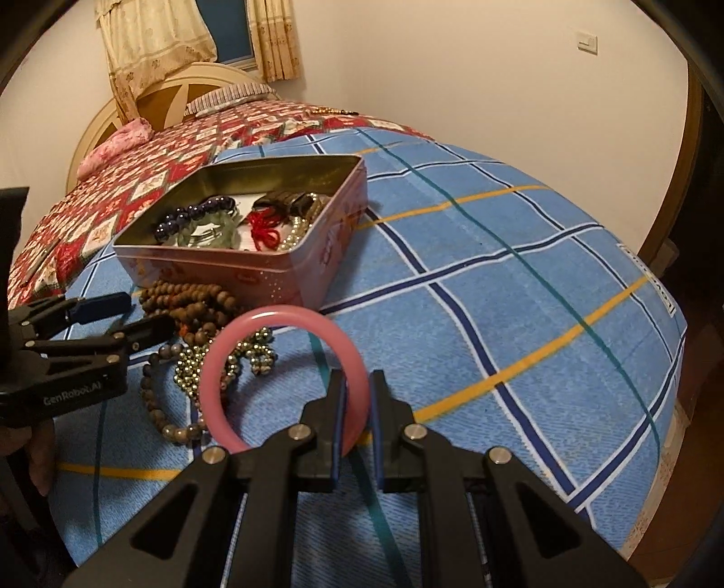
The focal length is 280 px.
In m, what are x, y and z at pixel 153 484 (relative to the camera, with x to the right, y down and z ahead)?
(-0.103, 0.091, 0.093)

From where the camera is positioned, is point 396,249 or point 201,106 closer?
point 396,249

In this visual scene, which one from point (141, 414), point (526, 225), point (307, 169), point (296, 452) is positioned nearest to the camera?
point (296, 452)

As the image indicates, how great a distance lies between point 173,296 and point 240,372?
0.238 feet

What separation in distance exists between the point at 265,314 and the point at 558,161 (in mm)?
1249

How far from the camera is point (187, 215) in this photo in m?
0.199

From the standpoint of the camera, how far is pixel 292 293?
0.147m

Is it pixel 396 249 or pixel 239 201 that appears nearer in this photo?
pixel 396 249

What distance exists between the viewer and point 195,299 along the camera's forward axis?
14.7 cm

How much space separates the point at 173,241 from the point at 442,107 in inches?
61.24

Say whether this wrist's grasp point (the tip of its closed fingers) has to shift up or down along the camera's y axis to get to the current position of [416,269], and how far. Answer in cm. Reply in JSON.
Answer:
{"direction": "up", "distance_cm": 6.2}

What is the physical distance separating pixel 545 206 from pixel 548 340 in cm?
17.3

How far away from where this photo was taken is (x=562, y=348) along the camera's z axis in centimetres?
12.5

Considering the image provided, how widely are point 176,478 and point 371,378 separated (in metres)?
0.084

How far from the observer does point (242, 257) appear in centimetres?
13.5

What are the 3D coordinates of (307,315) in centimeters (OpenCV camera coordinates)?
(-2.1, 0.3, 12.3)

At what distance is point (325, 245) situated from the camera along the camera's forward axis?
0.157 m

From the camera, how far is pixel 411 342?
14.3cm

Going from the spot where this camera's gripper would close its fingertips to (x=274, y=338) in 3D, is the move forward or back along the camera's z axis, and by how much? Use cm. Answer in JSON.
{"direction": "forward", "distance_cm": 2.4}

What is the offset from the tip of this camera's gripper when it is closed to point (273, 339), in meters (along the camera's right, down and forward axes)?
(-0.047, -0.019, 0.024)

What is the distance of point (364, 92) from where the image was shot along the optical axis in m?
1.684

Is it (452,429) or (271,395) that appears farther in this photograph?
(271,395)

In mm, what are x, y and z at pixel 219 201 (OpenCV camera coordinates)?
(-119, -95, 213)

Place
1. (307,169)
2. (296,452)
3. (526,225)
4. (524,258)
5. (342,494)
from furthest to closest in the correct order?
(307,169) > (526,225) > (524,258) > (342,494) > (296,452)

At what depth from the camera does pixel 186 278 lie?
16.2 cm

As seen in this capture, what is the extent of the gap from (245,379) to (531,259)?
8.18 inches

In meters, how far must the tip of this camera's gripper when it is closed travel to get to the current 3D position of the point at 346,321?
0.041
